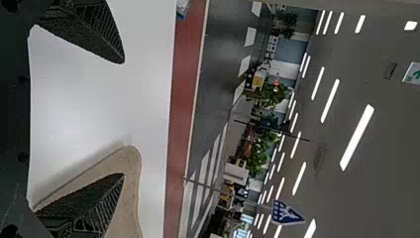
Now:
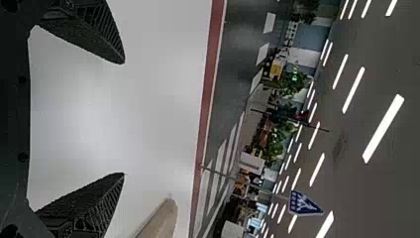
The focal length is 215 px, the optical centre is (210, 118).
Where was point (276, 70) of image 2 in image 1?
[258, 82]
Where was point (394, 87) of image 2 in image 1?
[366, 98]
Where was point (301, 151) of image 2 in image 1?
[284, 160]
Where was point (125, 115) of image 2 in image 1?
[82, 123]
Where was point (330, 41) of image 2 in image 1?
[308, 54]
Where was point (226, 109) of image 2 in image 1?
[209, 120]
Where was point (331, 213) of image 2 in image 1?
[313, 221]
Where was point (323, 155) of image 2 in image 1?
[304, 163]
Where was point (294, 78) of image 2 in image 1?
[275, 90]
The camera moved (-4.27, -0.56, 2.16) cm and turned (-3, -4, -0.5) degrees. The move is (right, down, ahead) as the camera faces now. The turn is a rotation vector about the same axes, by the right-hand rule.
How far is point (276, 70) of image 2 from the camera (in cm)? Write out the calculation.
Same point in image 1: (258, 82)
Lens distortion: small
With the camera's turn undone = (258, 82) rotated by (3, 4, 0.5) degrees = (275, 70)
Parallax in x = 275 - 276 = -1 px, too small to triangulate
Depth by eye ≈ 759.0 cm
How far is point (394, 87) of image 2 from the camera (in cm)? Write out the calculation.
Same point in image 1: (366, 98)
Lens distortion: small
With the camera's turn undone = (366, 98) rotated by (3, 4, 0.5) degrees = (392, 87)
Parallax in x = 392 - 394 = -2 px, too small to triangulate
Depth by eye ≈ 354.8 cm
